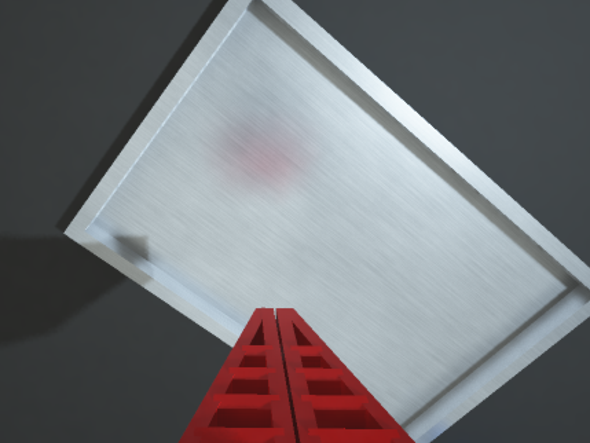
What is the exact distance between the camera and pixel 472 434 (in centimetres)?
25.7

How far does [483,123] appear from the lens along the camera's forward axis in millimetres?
190

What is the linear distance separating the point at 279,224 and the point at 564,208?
0.433ft

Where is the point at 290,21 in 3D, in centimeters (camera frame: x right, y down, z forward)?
(-0.2, -7.6, 15.4)

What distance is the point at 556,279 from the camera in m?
0.220

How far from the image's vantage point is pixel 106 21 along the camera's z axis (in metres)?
0.157

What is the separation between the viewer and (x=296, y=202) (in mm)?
192

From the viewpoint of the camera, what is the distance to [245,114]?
0.174 meters

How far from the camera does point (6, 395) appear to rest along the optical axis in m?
0.219

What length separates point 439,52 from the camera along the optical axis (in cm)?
17.7

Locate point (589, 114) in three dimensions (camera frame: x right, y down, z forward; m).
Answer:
(0.125, -0.047, 0.194)

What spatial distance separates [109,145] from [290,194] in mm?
85

